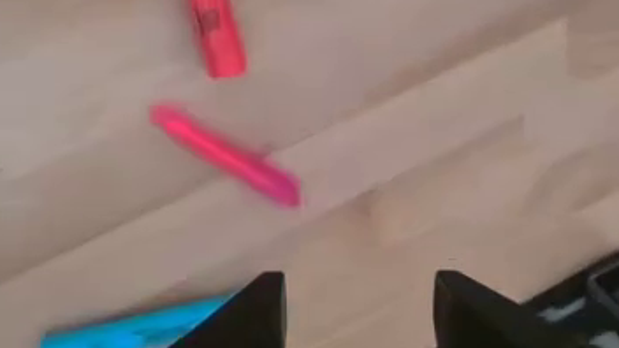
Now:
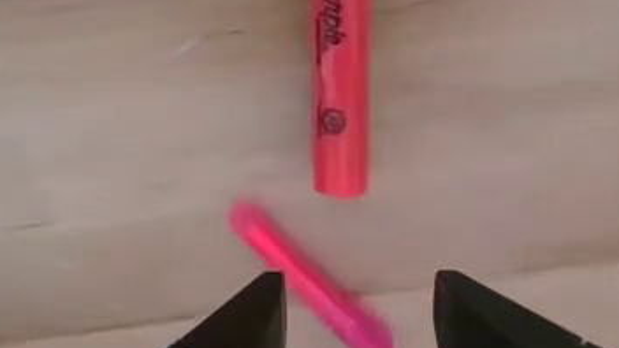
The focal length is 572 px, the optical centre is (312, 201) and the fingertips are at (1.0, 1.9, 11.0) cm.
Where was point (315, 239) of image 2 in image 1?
[220, 118]
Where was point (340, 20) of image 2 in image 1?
out of view
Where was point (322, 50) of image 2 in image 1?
out of view
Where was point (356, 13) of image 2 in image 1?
out of view
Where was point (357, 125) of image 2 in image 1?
[228, 19]
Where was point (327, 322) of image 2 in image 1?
[248, 182]
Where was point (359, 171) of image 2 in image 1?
[239, 53]
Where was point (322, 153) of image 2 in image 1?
[209, 47]
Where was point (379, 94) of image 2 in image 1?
out of view
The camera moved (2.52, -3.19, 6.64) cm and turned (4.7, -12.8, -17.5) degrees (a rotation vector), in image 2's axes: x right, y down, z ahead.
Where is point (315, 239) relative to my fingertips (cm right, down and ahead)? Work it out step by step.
In image 1: (220, 118)
Lens distortion: small
With the camera's turn undone = (220, 118) rotated by (-4.7, 12.8, 17.5) degrees = (369, 161)
Disparity in y = 161 − 239 = -78 px
Pixels from centre = 161 − 201 = -40 px
Depth = (focal length × move down − pixels from centre × move ahead) / disparity = (572 × (-3.19) − (-40) × 6.64) / (-78) = (-1824.68 − (-265.6)) / (-78) = -1559.08 / (-78) = 20.0 cm
Right of the camera = (x − centre x) × depth / focal length = (315 − 312) × 20.0 / 572 = 0.1 cm
Down from the camera = (y − centre y) × depth / focal length = (239 − 201) × 20.0 / 572 = 1.3 cm
Offset = (right, down, depth) − fingertips = (0.1, 1.3, 20.0) − (1.0, 1.9, 11.0) = (-0.9, -0.6, 9.0) cm
Would the fingertips close on that exact spot? no
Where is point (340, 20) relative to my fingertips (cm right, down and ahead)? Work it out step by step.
In image 1: out of view, so can't triangulate
Depth by eye ≈ 16.3 cm
Right of the camera = (x − centre x) × depth / focal length = (340 − 312) × 16.3 / 572 = 0.8 cm
Down from the camera = (y − centre y) × depth / focal length = (20 − 201) × 16.3 / 572 = -5.2 cm
Offset = (right, down, depth) − fingertips = (0.8, -5.2, 16.3) − (1.0, 1.9, 11.0) = (-0.2, -7.1, 5.3) cm
Would the fingertips close on that exact spot? no
